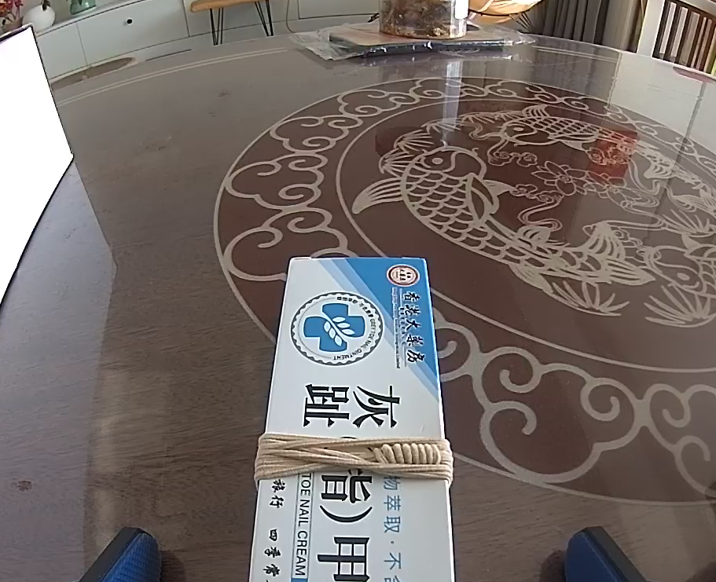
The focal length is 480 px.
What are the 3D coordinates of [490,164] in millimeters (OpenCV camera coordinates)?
(67, -68, 241)

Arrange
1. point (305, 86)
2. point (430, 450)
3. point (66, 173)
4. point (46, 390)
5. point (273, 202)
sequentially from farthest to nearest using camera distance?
point (305, 86), point (66, 173), point (273, 202), point (46, 390), point (430, 450)

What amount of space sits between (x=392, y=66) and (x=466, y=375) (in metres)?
0.305

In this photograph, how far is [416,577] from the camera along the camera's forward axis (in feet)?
0.259

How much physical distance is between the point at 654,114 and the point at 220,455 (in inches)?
16.29

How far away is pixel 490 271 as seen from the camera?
17.8 centimetres

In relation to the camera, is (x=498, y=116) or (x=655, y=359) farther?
(x=498, y=116)

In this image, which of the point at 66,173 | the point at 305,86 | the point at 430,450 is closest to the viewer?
the point at 430,450

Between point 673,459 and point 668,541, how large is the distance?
0.091 ft

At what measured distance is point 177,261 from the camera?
0.187m

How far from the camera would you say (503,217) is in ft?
0.672

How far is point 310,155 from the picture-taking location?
9.67 inches

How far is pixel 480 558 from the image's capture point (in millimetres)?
102

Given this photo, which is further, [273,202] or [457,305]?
[273,202]

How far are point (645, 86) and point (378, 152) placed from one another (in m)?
0.357

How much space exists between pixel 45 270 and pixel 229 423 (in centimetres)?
13.2

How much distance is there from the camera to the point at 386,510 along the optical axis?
0.293 ft

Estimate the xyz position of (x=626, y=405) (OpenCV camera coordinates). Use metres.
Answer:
(0.086, 0.033, 0.134)

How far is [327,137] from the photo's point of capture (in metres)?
0.261

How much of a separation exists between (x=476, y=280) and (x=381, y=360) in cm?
7.3

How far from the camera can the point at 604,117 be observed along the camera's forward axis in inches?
12.32

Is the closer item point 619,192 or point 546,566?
point 546,566

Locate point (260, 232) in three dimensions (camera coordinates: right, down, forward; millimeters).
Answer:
(-40, -25, 197)
